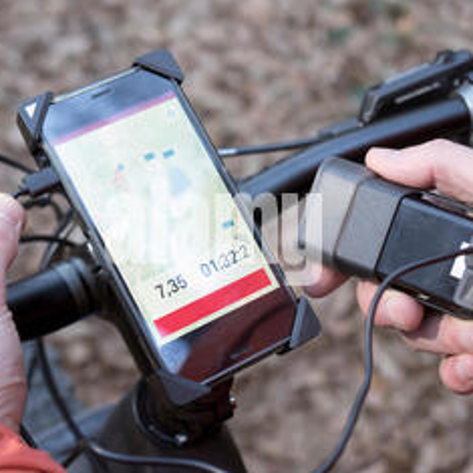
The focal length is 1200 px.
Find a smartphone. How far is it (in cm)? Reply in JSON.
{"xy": [170, 224], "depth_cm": 48.5}
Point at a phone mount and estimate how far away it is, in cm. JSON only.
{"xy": [162, 387], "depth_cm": 47.9}
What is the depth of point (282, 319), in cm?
49.4
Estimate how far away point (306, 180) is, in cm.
53.0
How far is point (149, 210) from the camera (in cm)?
48.2
